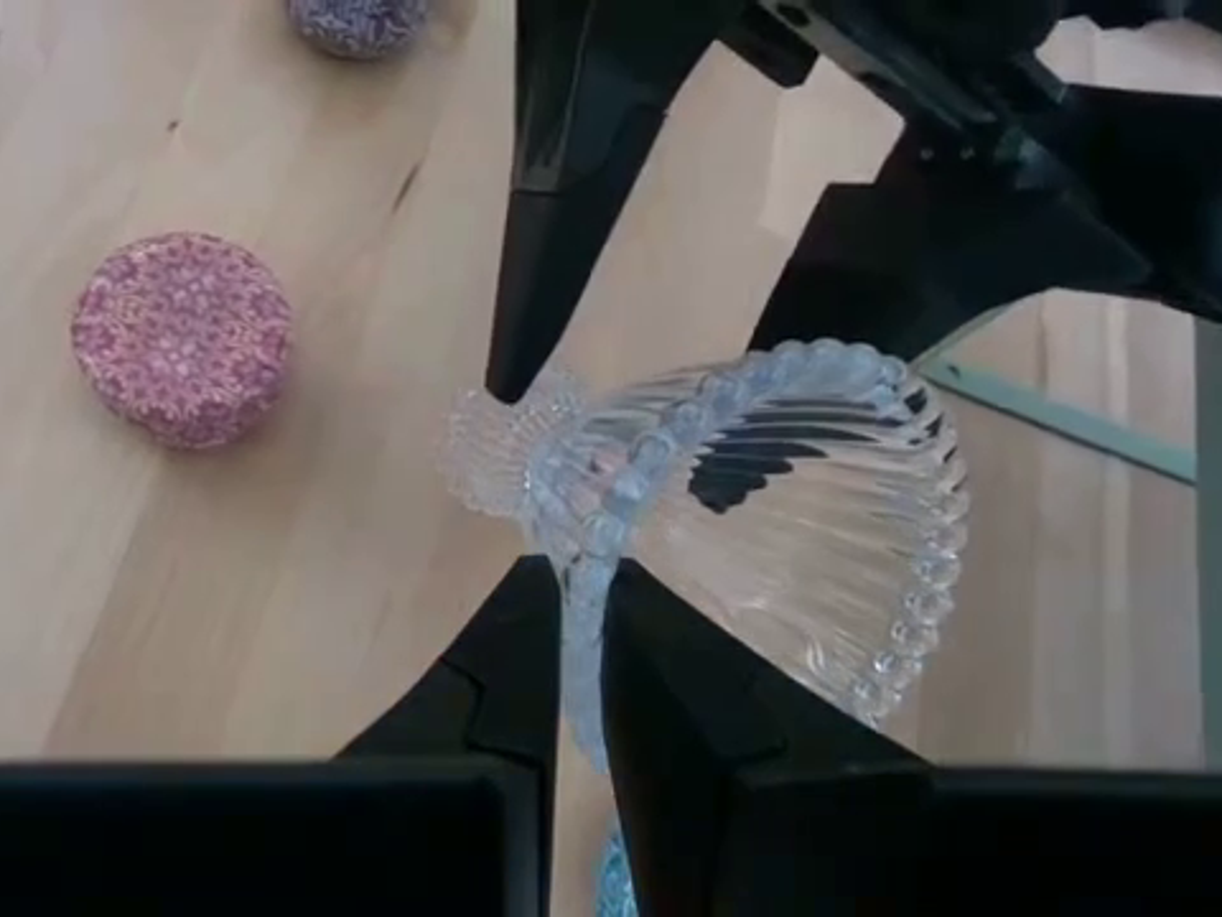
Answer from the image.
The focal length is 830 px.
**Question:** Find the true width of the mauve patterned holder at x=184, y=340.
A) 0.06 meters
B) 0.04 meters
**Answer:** A

